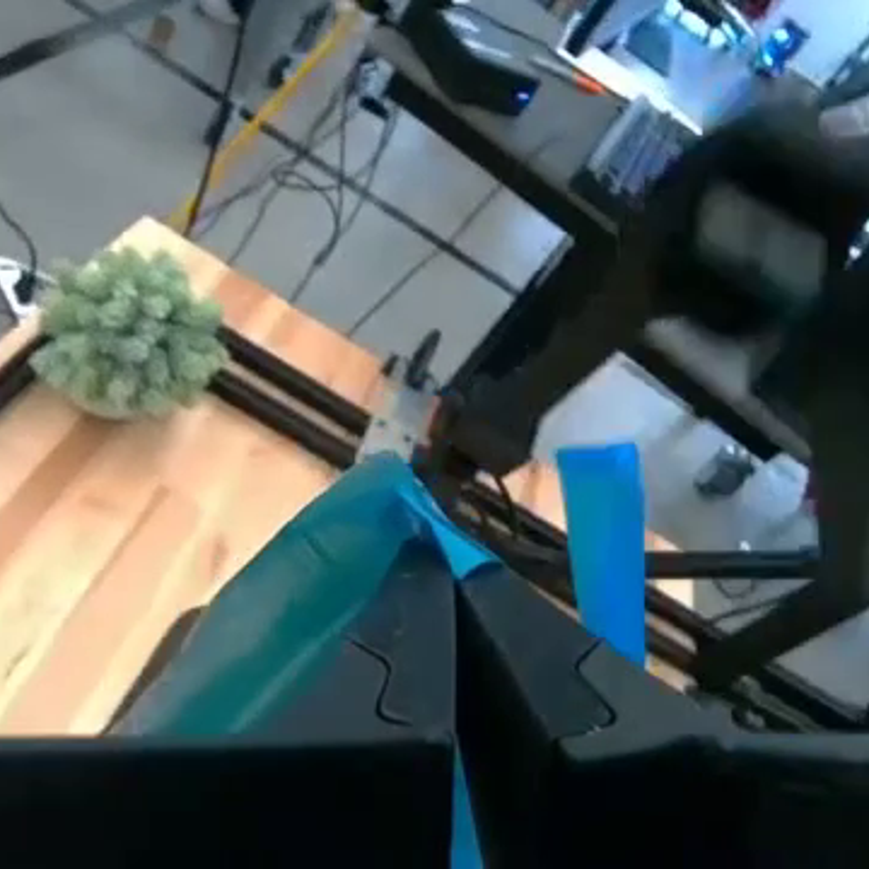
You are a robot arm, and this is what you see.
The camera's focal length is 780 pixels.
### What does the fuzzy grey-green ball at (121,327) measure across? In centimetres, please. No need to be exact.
14 cm

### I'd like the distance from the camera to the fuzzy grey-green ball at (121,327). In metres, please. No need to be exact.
0.59 m

